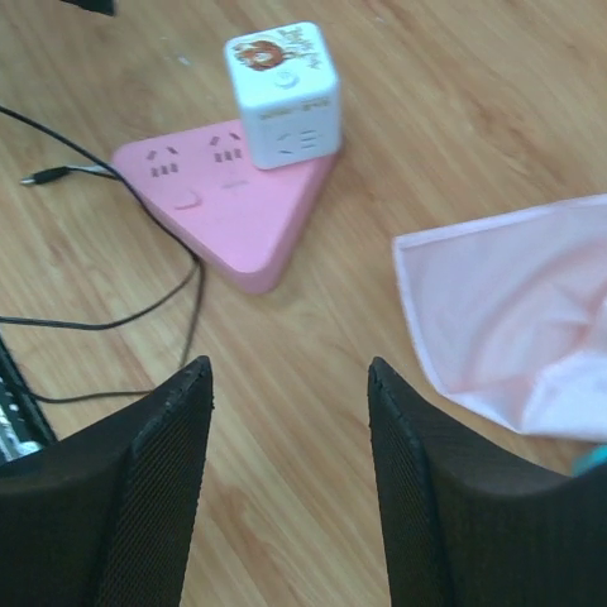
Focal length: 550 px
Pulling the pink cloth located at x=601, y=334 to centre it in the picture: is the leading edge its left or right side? Left.
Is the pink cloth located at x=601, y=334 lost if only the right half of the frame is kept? No.
